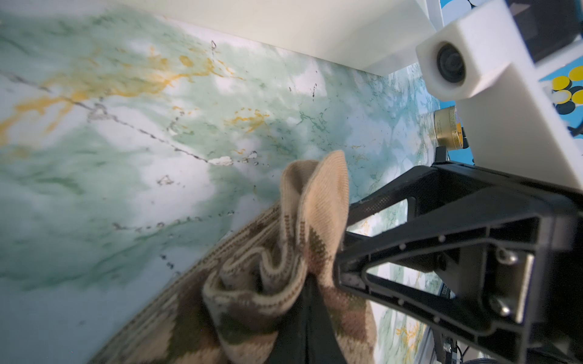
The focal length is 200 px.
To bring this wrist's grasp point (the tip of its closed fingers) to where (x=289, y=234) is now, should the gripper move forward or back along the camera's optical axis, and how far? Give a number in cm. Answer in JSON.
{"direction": "back", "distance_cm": 2.1}

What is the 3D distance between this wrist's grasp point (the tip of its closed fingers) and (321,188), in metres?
0.046

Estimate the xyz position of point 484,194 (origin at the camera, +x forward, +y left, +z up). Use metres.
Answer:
(0.090, -0.079, -0.011)

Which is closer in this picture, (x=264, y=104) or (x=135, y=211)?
(x=135, y=211)

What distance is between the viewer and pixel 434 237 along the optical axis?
90 mm

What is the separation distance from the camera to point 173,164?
8.1 centimetres

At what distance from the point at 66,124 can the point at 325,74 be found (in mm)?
149

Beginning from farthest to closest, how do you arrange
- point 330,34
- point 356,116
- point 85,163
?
1. point 356,116
2. point 330,34
3. point 85,163

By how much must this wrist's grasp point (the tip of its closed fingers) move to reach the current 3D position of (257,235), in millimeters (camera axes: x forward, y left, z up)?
(0, 21, 22)

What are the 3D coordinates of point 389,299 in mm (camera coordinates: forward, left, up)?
(103, -43, -62)

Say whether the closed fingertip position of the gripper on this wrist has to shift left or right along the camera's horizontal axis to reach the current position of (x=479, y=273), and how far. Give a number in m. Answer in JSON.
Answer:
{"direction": "right", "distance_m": 0.078}

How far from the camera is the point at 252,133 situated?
0.358 ft

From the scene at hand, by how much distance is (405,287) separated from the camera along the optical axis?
104mm

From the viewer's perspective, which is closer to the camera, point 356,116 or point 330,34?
point 330,34

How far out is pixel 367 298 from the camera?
0.101 m

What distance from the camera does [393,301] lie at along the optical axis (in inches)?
4.04

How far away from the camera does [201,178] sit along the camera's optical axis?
88 mm

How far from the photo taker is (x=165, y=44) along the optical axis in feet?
0.273

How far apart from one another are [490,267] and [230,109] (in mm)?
137

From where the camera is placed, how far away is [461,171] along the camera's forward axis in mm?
112

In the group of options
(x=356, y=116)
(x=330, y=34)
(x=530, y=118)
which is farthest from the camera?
(x=356, y=116)

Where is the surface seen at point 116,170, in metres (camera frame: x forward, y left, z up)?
(0.069, 0.063, -0.001)

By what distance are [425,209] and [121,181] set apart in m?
0.148

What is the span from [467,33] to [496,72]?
1.9cm

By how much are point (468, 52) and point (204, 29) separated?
11.5cm

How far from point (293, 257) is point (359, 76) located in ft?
0.635

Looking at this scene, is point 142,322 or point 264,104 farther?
point 264,104
